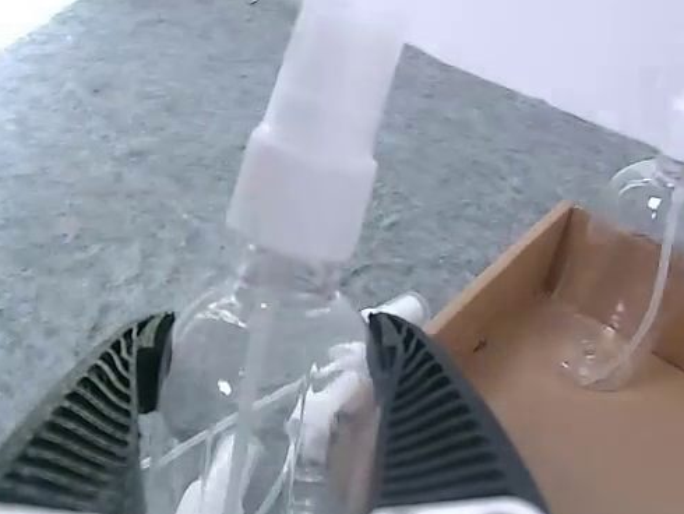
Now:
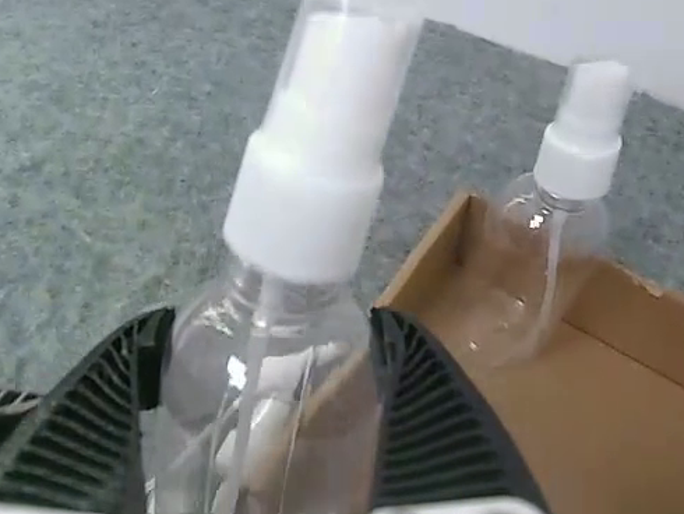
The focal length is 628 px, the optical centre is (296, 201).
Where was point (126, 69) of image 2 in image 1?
[235, 93]
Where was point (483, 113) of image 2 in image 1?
[574, 173]
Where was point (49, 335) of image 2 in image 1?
[136, 289]
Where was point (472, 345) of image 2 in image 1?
[564, 365]
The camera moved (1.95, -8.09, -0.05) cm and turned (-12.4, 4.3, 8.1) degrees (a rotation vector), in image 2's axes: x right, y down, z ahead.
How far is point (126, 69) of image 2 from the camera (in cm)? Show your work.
Match in image 1: (235, 93)
Lens distortion: small
With the camera's turn undone = (235, 93) rotated by (12.4, -4.3, -8.1) degrees = (156, -42)
Shift in y = -42 - 69 = -111 px
Pixels from centre = -42 - 201 = -243 px
Depth = (focal length * move down - pixels from centre * move ahead) / shift = (628 * (-8.09) - (-243) * (-0.05)) / (-111) = (-5080.52 - 12.15) / (-111) = -5092.67 / (-111) = 45.9 cm
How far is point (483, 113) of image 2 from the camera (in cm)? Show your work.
Match in image 1: (574, 173)
Lens distortion: small
With the camera's turn undone = (574, 173) rotated by (12.4, -4.3, -8.1) degrees = (513, 0)
Shift in y = 0 - 113 = -113 px
Pixels from centre = 0 - 201 = -201 px
Depth = (focal length * move down - pixels from centre * move ahead) / shift = (628 * (-8.09) - (-201) * (-0.05)) / (-113) = (-5080.52 - 10.05) / (-113) = -5090.57 / (-113) = 45.0 cm
